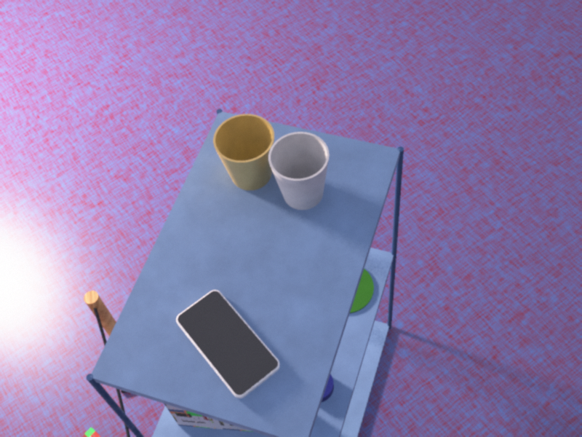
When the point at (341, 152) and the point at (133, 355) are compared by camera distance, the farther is the point at (341, 152).
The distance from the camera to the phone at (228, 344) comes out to 99 cm.
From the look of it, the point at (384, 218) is 184 cm from the camera.
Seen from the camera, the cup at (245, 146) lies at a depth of 113 cm.
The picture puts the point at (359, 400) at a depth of 159 cm.
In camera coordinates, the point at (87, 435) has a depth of 157 cm.
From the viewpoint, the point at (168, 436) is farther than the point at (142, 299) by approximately 22 cm.
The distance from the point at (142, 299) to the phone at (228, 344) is 14 cm.
